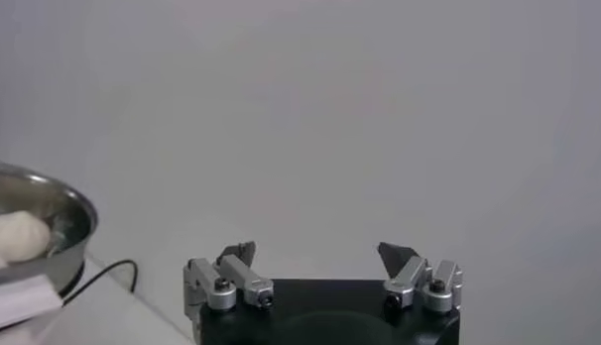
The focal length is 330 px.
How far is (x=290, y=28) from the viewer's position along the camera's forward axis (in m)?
0.50

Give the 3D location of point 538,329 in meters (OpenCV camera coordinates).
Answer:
(0.306, 0.202, 0.416)

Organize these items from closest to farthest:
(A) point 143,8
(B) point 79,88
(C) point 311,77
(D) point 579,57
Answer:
(D) point 579,57
(C) point 311,77
(A) point 143,8
(B) point 79,88

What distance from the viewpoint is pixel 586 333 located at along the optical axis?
1.294ft

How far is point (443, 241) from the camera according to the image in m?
0.45

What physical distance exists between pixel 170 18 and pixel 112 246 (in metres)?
0.50

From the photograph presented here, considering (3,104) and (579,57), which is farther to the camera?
(3,104)

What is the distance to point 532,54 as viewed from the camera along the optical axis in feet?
1.25

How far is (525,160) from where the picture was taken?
1.316 feet

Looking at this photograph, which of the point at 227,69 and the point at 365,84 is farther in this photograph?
the point at 227,69

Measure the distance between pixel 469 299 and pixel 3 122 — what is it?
1190 millimetres

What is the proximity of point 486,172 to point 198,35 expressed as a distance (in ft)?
1.66

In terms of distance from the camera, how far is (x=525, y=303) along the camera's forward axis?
0.42 metres

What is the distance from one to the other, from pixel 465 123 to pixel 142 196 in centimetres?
61.5

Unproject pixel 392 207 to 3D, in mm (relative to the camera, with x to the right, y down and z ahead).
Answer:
(134, 51, 479)

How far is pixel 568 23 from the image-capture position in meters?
0.37

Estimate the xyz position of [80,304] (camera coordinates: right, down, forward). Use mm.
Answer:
(-379, 228, 564)

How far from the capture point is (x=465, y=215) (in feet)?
1.44

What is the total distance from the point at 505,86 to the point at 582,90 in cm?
7.7

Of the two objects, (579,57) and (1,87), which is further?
(1,87)

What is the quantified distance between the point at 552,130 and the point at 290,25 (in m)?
0.38

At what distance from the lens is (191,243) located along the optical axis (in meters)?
0.64

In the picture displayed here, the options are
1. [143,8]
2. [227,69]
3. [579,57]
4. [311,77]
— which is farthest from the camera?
[143,8]
